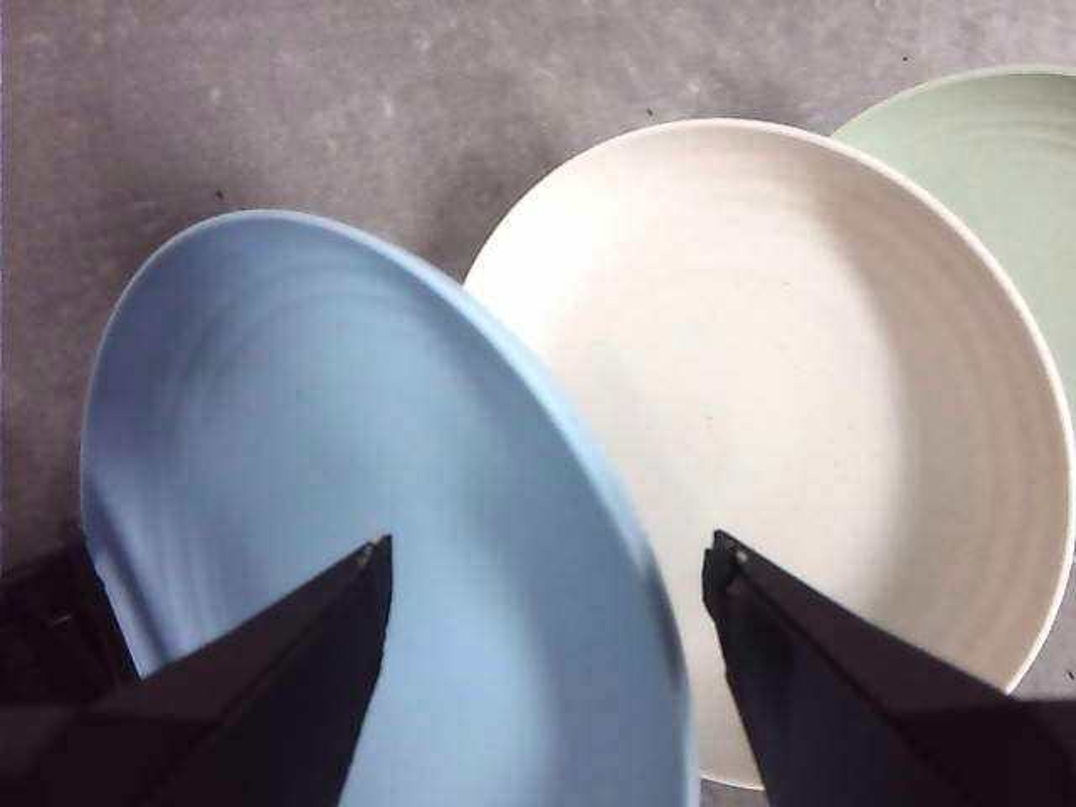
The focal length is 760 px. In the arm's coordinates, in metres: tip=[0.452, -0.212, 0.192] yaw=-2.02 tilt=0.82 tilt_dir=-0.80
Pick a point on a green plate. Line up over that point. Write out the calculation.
Green plate: at (984, 138)
Where the gripper would land: (470, 603)
Gap right in the picture ≈ 0.206 m
Gap up in the picture ≈ 0.195 m
Picture right, in the arm's axes = (cos(yaw), sin(yaw)) = (cos(-2.02), sin(-2.02)) = (-0.434, -0.901)
Picture up, in the arm's axes = (-sin(yaw), cos(yaw)) = (0.901, -0.434)
Move = gap right × picture right + gap up × picture up = 0.206 × (-0.434, -0.901) + 0.195 × (0.901, -0.434) = (0.086, -0.270) m
New position = tip + move = (0.452, -0.212) + (0.086, -0.270) = (0.538, -0.482) m
Distance to move = √(0.086² + (-0.270)²) = 0.283 m
Lined up already (within 0.02 m)? 0.283 ≥ 0.02, so no
